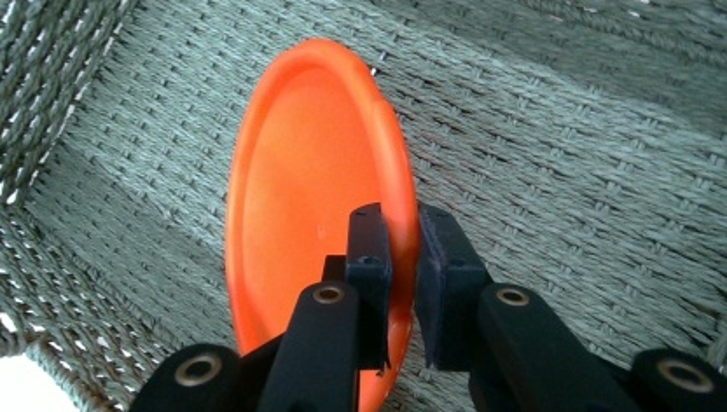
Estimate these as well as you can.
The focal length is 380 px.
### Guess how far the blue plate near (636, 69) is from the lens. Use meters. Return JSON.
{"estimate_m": null}

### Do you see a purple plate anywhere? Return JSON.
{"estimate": false}

